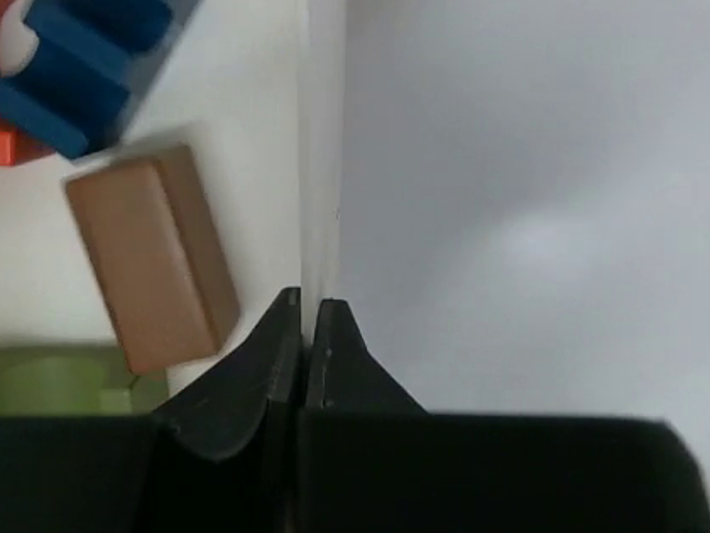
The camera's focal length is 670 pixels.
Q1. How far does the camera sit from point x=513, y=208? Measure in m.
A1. Its depth is about 0.270m.

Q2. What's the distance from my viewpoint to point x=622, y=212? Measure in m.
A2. The camera is 0.284m from point x=622, y=212.

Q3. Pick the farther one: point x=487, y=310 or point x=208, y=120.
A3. Point x=487, y=310, by depth.

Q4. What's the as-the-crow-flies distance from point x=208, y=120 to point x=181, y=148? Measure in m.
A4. Around 0.012m.

